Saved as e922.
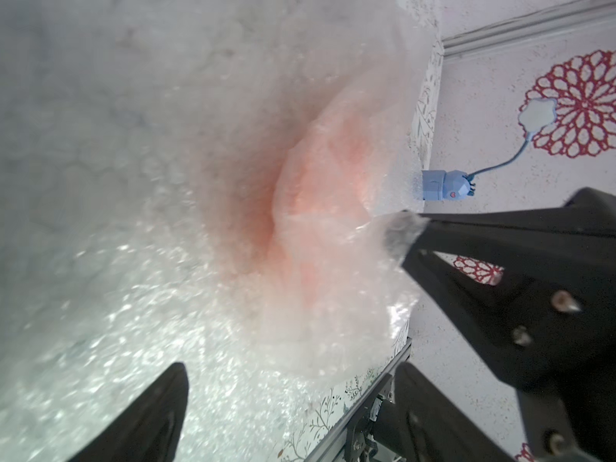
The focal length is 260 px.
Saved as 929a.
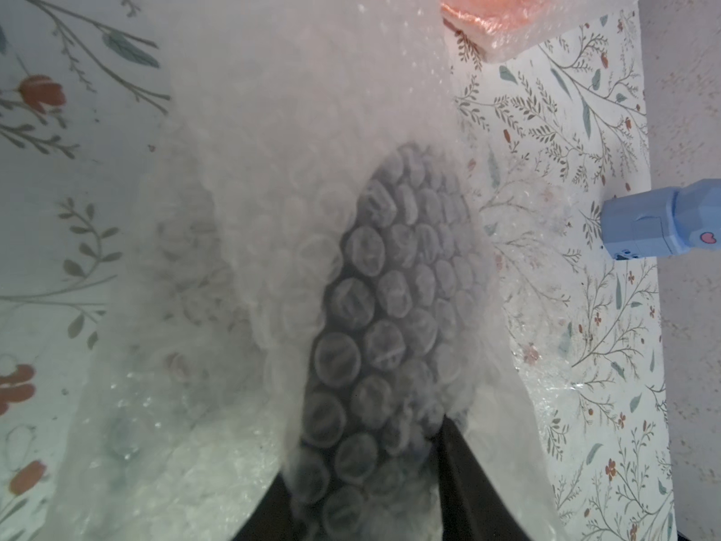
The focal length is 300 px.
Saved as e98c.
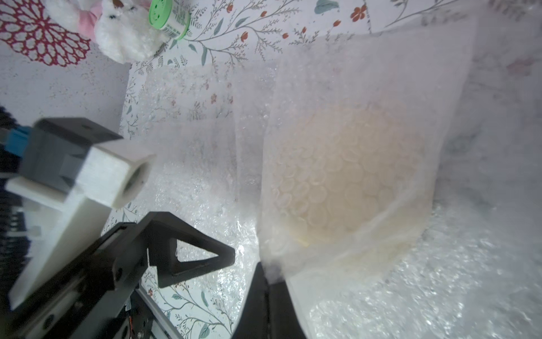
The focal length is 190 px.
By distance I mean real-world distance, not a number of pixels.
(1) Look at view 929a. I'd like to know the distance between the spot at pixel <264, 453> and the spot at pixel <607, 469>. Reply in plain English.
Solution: approx 32.3 cm
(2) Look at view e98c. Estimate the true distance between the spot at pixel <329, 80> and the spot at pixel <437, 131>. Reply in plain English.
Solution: Close to 11.6 cm.
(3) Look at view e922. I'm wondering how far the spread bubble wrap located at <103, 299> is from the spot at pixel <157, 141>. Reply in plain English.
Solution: 7.0 cm
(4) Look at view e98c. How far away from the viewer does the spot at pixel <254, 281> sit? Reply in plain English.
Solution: 8.0 cm or so.
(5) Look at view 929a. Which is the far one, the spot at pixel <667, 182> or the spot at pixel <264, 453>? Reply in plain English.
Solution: My answer is the spot at pixel <667, 182>.
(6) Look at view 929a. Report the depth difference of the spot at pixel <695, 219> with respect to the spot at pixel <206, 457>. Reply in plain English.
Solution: Roughly 9.7 cm.
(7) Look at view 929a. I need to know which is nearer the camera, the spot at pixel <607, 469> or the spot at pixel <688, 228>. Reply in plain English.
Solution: The spot at pixel <688, 228>.
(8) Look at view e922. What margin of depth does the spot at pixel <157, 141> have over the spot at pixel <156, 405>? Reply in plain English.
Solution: That's about 5.4 cm.
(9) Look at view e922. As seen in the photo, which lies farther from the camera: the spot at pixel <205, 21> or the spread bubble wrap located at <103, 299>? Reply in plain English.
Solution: It would be the spot at pixel <205, 21>.
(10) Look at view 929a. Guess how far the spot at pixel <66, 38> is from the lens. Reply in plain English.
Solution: Roughly 11.9 cm from the viewpoint.
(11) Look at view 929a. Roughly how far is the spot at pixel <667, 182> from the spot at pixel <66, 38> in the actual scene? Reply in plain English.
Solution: Just about 59.9 cm.
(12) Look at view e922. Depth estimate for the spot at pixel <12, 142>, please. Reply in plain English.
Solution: Close to 8.2 cm.
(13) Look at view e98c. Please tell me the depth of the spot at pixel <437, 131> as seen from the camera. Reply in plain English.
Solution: 16.4 cm, roughly.
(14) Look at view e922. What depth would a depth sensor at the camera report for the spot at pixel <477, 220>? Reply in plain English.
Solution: Depth: 10.8 cm.
